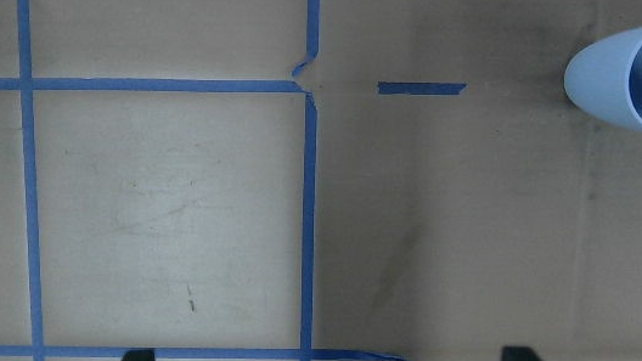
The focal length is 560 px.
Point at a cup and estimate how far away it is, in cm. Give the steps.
Pixel: (620, 77)
Endpoints: (618, 33), (618, 125)
Apparent size = 125 − 33 = 92 px
True size ≈ 6.7 cm
Distance = focal length × true size ÷ apparent size = 560 × 6.7 ÷ 92 = 40.8 cm
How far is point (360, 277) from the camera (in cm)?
49.3
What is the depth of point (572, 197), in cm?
48.4
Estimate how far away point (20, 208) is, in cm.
48.3
